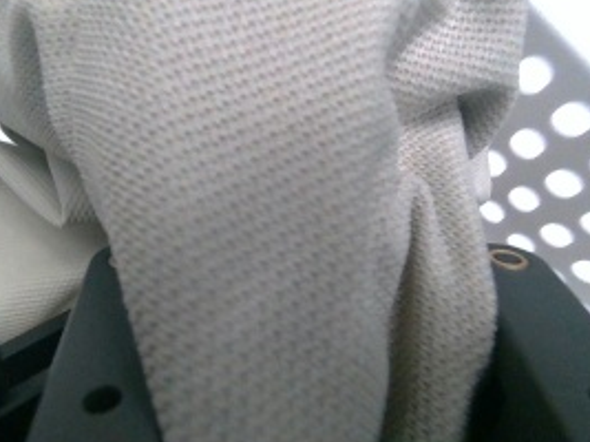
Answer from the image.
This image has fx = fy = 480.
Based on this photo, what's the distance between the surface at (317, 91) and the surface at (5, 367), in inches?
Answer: Roughly 2.4 in
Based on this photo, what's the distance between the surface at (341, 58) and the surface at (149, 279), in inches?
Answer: Roughly 1.5 in
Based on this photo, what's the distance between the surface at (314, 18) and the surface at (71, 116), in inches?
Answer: Roughly 1.4 in
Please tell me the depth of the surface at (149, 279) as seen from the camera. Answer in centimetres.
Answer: Roughly 5.8 cm
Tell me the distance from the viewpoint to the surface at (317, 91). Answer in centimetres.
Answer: Roughly 6.1 cm
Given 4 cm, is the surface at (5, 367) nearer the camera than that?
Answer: No
